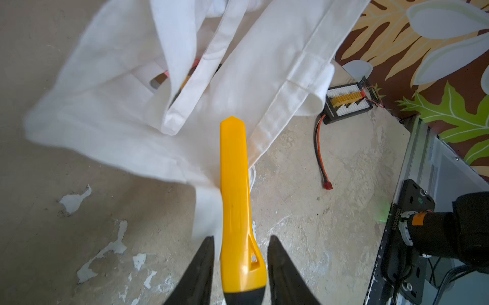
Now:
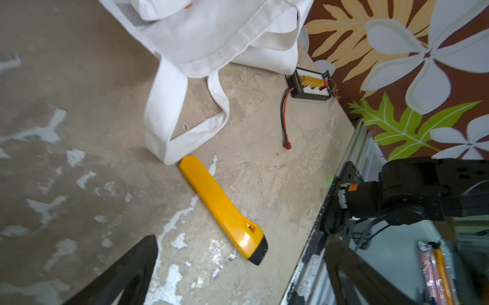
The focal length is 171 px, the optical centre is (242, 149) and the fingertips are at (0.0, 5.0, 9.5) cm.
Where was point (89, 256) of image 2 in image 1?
out of view
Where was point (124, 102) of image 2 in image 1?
[167, 195]
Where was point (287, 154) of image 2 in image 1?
[330, 194]
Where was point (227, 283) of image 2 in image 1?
out of view
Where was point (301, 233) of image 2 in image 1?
[358, 285]
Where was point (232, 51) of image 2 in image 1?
[256, 150]
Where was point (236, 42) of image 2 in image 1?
[258, 138]
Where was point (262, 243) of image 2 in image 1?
out of view
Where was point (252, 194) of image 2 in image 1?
[296, 253]
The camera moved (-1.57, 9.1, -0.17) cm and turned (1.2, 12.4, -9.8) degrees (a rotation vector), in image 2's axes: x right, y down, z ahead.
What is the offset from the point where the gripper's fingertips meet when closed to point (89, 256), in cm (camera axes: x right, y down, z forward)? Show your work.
Same point in image 1: out of view, so can't triangulate
Depth: about 14.9 cm
Right of the camera: about -13.3 cm
Down from the camera: about 8.7 cm
Offset = (right, down, depth) - fingertips = (-13.3, 8.7, 14.9) - (0.0, 5.0, 9.5) = (-13.3, 3.7, 5.4) cm
Would closing now pinch that exact spot? no
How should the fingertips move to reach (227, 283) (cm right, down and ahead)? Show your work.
Same point in image 1: out of view, so can't triangulate
Depth: about 20.2 cm
Right of the camera: about -1.8 cm
Down from the camera: about 14.8 cm
Offset = (right, down, depth) - fingertips = (-1.8, 14.8, 20.2) - (0.0, 5.0, 9.5) = (-1.8, 9.8, 10.7) cm
Would closing now pinch that exact spot? no
